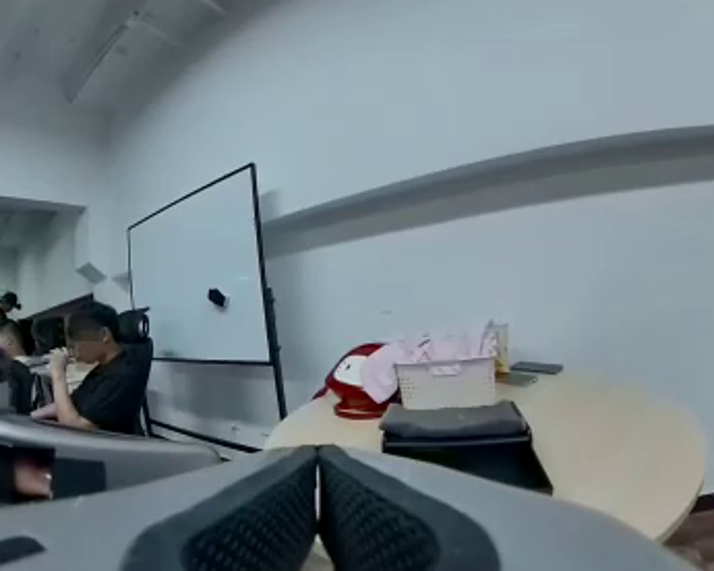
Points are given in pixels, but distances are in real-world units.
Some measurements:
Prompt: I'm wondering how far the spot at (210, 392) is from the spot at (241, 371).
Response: 0.36 meters

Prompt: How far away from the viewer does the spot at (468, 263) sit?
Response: 1.19 meters

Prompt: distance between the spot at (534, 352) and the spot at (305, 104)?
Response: 1.43 meters

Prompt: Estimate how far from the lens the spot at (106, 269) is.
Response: 2.13 meters

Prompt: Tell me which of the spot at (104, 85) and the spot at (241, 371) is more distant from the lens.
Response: the spot at (104, 85)

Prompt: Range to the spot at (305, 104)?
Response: 1.32 meters

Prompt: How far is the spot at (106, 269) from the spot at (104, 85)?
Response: 1.64 meters

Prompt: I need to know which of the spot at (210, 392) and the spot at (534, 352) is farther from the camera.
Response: the spot at (210, 392)

